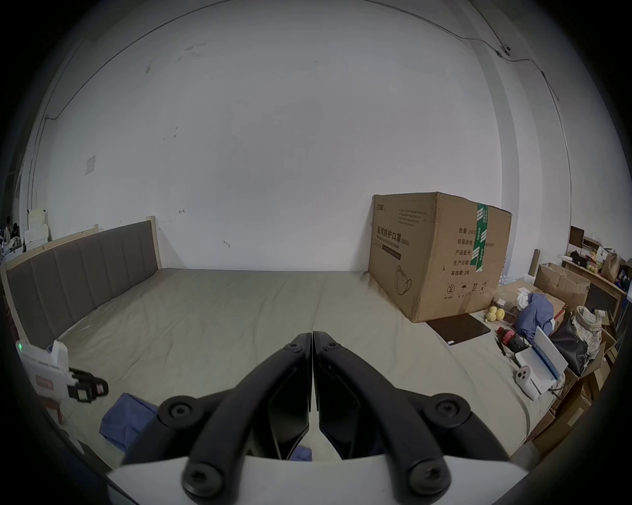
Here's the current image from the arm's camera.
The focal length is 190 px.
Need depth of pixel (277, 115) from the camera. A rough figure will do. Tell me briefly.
Around 924mm.
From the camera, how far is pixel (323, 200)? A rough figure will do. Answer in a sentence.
That's 1093mm.
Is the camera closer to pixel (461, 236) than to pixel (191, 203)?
Yes
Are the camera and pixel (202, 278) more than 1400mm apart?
No
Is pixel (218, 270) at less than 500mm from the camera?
No
